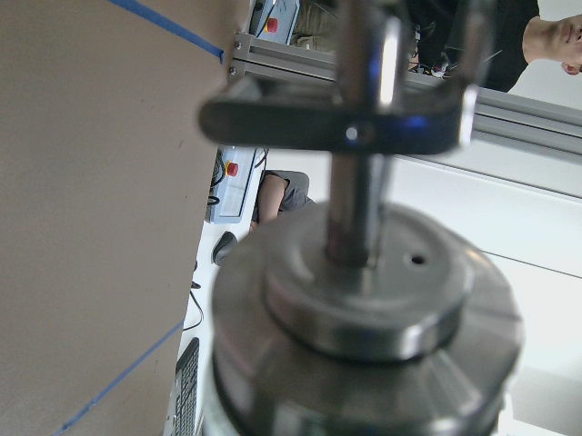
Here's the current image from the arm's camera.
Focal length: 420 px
Camera-wise, the point at 359,374 or the point at 242,65, which is closer?
Options: the point at 242,65 | the point at 359,374
the point at 359,374

What distance is the point at 57,182 from the camera at?
Options: 20 centimetres | 31 centimetres | 8 centimetres | 12 centimetres
31 centimetres

Along the viewing direction, how far away is the point at 215,319?
Options: 7 centimetres | 4 centimetres | 11 centimetres
11 centimetres

Work out how far the point at 215,319 is from the point at 359,374.
Options: 35 centimetres | 17 centimetres | 4 centimetres | 8 centimetres
4 centimetres

Say the depth of the point at 358,210.
Options: 10 centimetres | 6 centimetres
10 centimetres

The point at 57,182 to the point at 242,65, how far?
Options: 57 centimetres | 31 centimetres
31 centimetres

